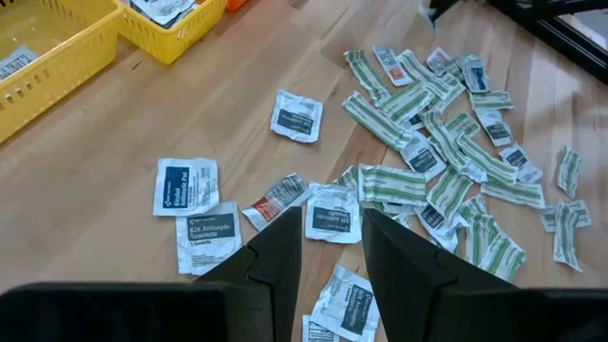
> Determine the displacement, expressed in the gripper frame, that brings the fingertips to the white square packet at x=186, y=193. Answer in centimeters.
Left: 11.0 centimeters, down: 4.7 centimeters, forward: 13.8 centimeters
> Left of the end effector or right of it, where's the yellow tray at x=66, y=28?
Left
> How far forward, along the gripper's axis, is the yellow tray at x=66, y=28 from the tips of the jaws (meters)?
0.206 meters
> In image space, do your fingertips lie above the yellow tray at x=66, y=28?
No
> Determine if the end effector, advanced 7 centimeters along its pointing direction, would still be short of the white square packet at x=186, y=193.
Yes
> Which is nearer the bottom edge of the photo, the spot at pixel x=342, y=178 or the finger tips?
The finger tips
